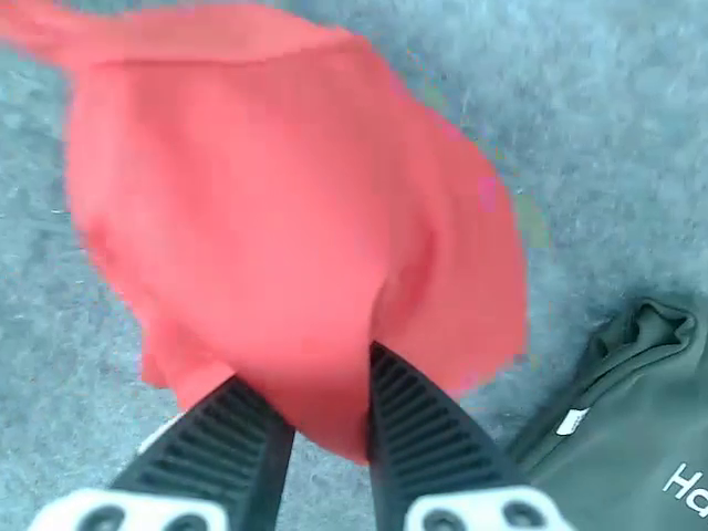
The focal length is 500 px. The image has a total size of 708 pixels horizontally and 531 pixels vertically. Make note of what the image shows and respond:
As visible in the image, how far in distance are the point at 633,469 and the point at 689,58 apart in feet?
0.65

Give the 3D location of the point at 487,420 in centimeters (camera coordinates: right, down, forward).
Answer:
(6.6, 8.3, 26.9)

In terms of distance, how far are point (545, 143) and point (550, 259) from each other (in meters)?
0.06

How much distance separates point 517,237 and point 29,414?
0.837 feet

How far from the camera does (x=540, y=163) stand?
0.23 m

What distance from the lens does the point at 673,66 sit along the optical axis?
227 mm

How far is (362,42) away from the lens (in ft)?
0.70

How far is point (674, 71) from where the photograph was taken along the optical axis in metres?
0.23

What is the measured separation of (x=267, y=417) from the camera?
102mm

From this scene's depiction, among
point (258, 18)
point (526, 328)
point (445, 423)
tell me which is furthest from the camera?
point (526, 328)

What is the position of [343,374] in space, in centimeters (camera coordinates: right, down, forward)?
(-0.5, 2.6, 11.8)

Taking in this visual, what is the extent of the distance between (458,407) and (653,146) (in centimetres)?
19.7

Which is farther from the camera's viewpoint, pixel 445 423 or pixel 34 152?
pixel 34 152

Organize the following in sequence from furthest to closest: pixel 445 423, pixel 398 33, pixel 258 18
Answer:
1. pixel 398 33
2. pixel 258 18
3. pixel 445 423

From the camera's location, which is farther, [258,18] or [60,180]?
[60,180]

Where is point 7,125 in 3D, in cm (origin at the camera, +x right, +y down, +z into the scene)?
(-15.3, -6.0, 21.3)

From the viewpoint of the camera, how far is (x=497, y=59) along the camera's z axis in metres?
0.22

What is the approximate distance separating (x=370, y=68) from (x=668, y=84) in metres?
0.14

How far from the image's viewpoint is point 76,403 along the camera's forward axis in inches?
9.77

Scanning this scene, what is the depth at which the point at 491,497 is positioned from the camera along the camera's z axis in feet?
0.26

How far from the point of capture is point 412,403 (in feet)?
0.35

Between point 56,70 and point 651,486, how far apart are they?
0.35 metres

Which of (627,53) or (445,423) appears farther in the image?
(627,53)
